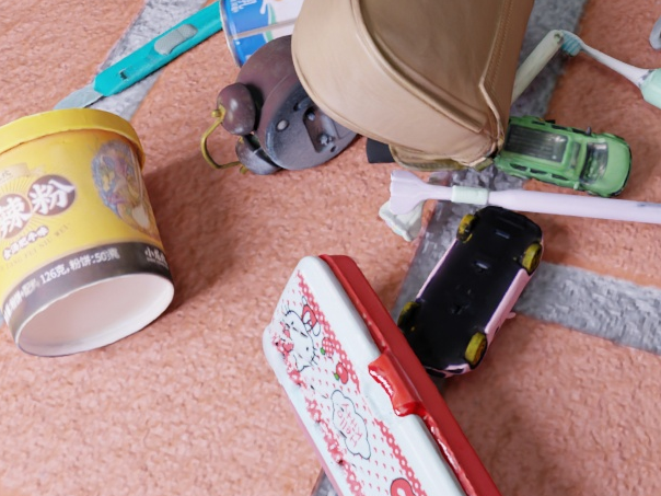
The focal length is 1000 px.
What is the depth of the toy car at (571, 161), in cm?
65.3
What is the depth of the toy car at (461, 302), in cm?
61.0
